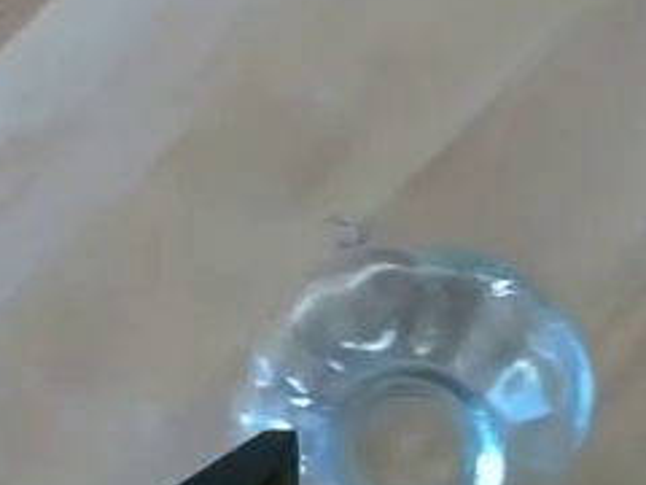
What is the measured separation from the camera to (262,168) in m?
0.206

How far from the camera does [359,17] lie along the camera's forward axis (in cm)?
20.8

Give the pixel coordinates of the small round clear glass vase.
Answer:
(415, 400)

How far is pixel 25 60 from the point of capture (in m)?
0.212

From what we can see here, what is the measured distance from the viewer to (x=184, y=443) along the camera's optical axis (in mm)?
202

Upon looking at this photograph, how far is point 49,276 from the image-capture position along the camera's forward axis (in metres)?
0.207

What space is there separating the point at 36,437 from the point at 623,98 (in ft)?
0.515

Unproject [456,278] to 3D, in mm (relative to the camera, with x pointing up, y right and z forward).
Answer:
(-8, 31, 199)

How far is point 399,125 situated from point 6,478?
12.1 cm

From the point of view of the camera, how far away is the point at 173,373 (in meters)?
0.203

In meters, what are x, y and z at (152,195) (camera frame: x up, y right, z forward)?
(0.010, -0.039, 0.207)

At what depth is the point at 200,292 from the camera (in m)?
0.205

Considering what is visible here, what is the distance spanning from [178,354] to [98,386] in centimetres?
2.0

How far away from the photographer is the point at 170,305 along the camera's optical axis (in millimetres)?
205

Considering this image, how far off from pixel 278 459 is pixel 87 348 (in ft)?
0.397
